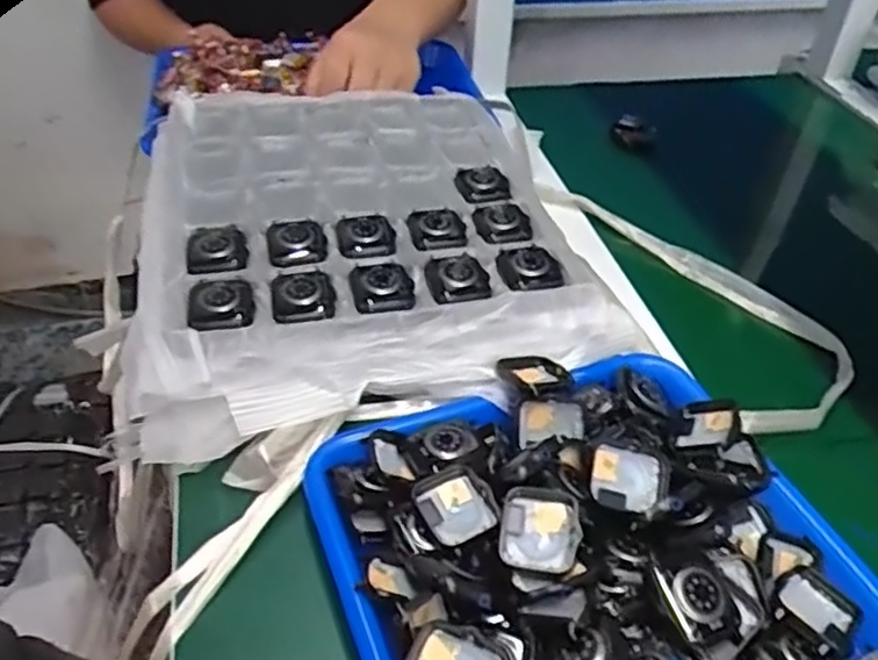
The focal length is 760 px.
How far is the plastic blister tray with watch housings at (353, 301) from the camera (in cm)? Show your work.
Endpoints: (122, 345), (652, 348)
Real span ≈ 41.1 cm
Apparent span = √((652 - 122)² + (348 - 345)²) = 530 px
Depth = focal length · real span / apparent span = 760 · 41.1 / 530 = 58.9 cm
